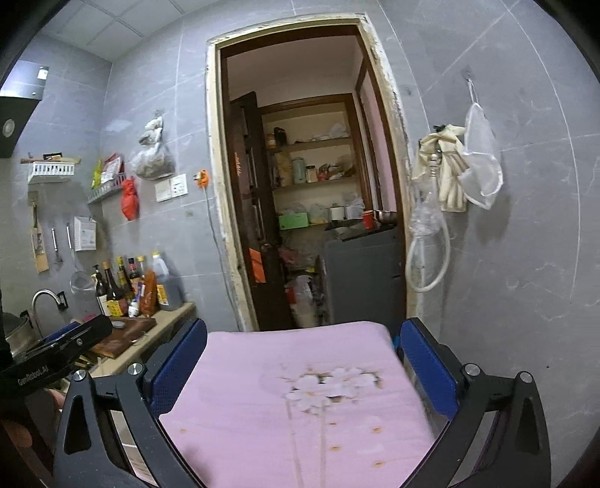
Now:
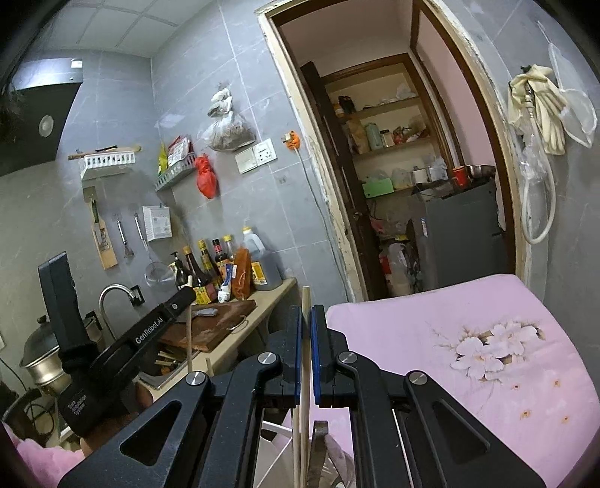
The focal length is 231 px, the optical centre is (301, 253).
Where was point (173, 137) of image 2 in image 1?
[110, 153]
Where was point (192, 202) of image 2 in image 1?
[116, 219]
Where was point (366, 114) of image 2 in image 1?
[296, 148]
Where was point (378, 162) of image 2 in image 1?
[299, 195]
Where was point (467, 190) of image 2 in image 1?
[371, 234]
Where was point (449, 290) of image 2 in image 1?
[309, 331]
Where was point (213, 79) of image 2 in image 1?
[153, 103]
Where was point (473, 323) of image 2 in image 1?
[318, 363]
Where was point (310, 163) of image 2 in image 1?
[214, 202]
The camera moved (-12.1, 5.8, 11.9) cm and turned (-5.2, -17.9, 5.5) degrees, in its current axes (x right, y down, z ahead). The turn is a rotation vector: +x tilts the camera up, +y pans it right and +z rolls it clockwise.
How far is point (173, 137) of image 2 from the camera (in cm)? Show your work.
Match in image 1: (110, 153)
Lens distortion: too large to triangulate
Depth ≈ 93.8 cm
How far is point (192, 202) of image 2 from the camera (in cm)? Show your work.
Match in image 1: (116, 219)
Lens distortion: too large to triangulate
Depth ≈ 100.8 cm
